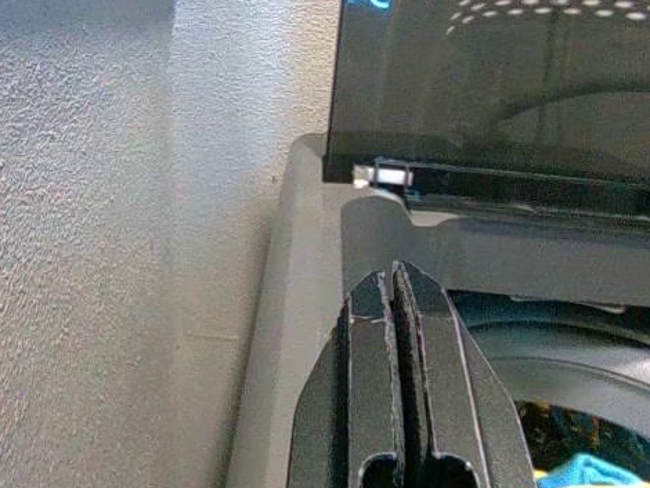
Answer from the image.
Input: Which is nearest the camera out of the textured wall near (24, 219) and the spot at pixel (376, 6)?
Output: The textured wall near (24, 219).
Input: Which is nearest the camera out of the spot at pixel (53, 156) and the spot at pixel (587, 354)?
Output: The spot at pixel (53, 156).
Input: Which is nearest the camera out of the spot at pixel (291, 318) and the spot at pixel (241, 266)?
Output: The spot at pixel (291, 318).
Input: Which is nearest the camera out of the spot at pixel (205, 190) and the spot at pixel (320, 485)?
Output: The spot at pixel (320, 485).
